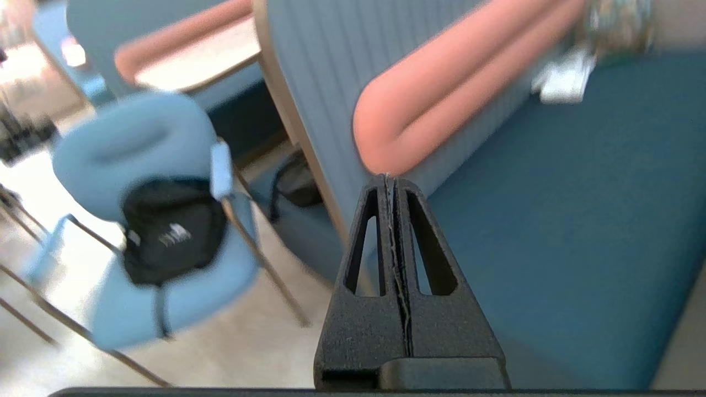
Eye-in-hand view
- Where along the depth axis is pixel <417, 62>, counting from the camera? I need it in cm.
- Pixel <417, 62> is at a depth of 68.8 centimetres.
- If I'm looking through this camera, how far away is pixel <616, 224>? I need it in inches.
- Pixel <616, 224> appears at a camera distance of 27.2 inches.
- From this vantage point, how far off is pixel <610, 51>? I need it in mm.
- Relative to the camera, pixel <610, 51> sits at a depth of 1151 millimetres.
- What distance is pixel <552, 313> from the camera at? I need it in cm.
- The range from the camera to pixel <552, 313> is 60.1 centimetres.
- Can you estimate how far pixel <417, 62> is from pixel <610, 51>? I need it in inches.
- The estimated distance from pixel <417, 62> to pixel <610, 51> is 34.3 inches.
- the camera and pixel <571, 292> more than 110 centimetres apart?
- No.
